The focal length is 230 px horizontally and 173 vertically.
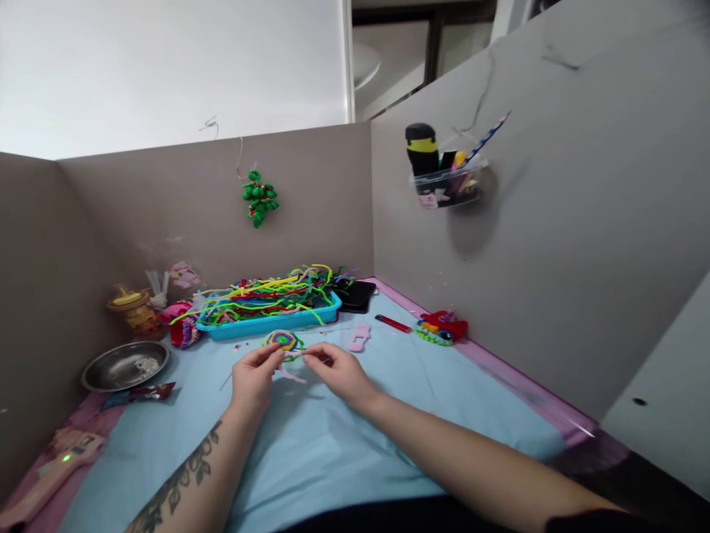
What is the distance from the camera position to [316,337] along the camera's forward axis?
54.3 cm

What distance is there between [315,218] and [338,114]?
5.571 feet

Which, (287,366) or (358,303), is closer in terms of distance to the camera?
(287,366)

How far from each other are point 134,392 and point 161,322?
225 millimetres

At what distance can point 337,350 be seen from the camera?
0.37 metres

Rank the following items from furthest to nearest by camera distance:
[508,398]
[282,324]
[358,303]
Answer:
[358,303]
[282,324]
[508,398]

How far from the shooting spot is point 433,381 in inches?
17.91

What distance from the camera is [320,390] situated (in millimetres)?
405

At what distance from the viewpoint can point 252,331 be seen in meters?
0.52

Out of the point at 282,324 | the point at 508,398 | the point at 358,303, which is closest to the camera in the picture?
the point at 508,398

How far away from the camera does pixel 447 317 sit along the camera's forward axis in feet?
1.88

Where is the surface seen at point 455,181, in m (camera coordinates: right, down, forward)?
(0.138, -0.164, 0.394)

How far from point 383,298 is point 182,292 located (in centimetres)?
61.6

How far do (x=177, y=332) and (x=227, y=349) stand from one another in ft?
0.53

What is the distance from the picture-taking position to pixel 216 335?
506 millimetres

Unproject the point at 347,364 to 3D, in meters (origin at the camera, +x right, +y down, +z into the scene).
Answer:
(-0.013, 0.191, 0.349)

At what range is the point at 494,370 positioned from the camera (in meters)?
0.49

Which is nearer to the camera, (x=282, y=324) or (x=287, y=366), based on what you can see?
(x=287, y=366)

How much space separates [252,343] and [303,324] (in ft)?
0.45

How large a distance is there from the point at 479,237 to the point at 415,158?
0.21 m

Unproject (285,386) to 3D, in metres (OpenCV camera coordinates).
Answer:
(-0.127, 0.298, 0.413)

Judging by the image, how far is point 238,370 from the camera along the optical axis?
1.075ft

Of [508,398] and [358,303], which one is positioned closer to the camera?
[508,398]
